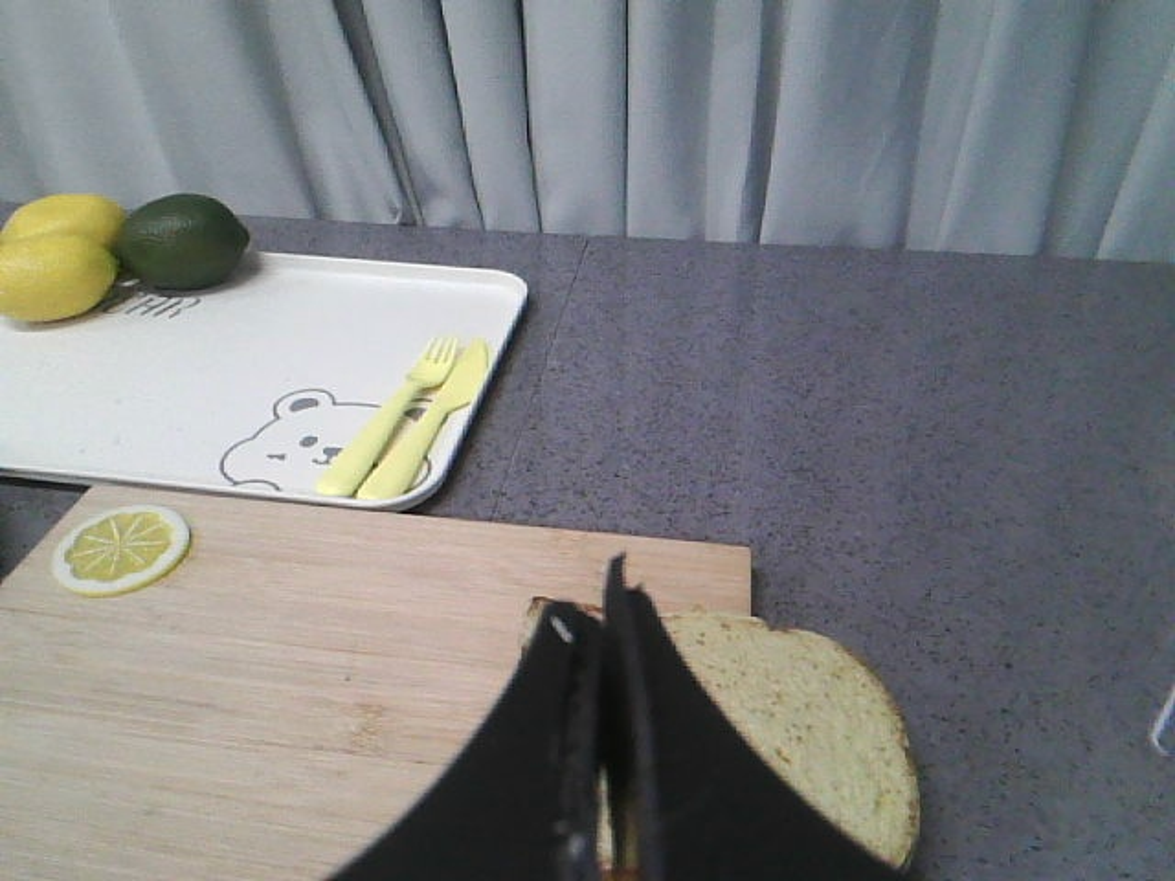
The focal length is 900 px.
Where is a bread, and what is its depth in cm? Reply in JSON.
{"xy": [801, 698], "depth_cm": 33.2}
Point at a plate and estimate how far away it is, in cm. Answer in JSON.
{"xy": [230, 390], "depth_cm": 55.1}
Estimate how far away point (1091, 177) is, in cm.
65.9
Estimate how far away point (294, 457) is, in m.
0.50
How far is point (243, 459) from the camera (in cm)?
49.6
